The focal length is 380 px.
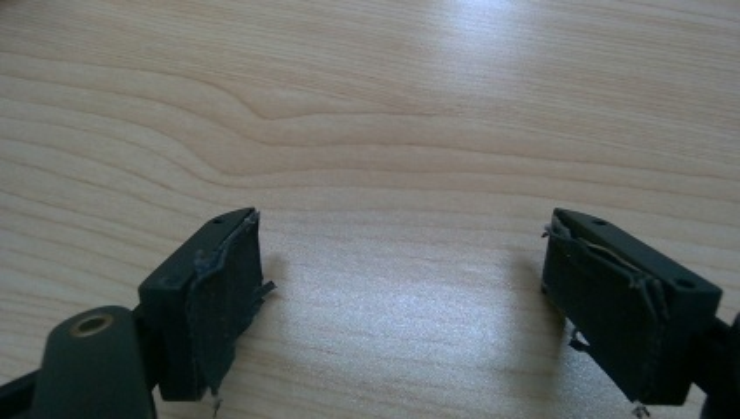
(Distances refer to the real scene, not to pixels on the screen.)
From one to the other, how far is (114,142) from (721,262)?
0.238m

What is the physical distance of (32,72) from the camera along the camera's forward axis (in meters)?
0.174

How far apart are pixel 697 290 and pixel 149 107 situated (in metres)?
0.191

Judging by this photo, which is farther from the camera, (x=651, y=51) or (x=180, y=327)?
(x=651, y=51)

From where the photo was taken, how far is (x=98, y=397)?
47 mm

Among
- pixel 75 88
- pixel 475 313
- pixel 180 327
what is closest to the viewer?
pixel 180 327

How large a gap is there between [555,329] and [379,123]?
102mm

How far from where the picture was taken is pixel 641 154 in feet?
0.508

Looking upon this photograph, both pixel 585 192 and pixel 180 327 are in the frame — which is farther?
pixel 585 192

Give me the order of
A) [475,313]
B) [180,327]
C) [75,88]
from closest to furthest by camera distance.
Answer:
1. [180,327]
2. [475,313]
3. [75,88]

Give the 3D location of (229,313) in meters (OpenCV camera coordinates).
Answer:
(-0.029, 0.022, 0.080)

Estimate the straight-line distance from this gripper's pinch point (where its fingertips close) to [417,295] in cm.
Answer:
3.0

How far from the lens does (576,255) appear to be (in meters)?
0.084

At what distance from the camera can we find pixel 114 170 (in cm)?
15.1

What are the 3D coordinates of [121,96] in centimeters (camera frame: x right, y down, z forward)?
(-11.0, -5.0, 16.7)

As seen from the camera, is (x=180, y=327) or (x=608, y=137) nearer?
(x=180, y=327)

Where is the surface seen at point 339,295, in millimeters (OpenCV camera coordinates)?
(-10, 30, 130)

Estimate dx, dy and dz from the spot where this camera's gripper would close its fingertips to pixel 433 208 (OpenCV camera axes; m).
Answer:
(0.016, -0.007, 0.032)

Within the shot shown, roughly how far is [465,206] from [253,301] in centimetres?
8.6

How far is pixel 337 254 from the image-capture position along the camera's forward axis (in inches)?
5.38

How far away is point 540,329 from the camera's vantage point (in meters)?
0.126

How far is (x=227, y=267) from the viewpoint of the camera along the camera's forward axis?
7.9 cm

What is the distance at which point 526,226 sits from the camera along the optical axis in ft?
0.464

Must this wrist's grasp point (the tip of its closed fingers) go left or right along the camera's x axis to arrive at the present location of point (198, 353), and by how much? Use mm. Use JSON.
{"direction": "left", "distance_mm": 40}

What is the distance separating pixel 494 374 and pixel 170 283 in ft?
0.329

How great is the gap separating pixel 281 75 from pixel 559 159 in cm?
12.5

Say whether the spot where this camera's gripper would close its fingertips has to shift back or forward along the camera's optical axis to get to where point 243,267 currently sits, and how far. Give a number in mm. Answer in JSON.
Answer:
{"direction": "back", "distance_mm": 25}
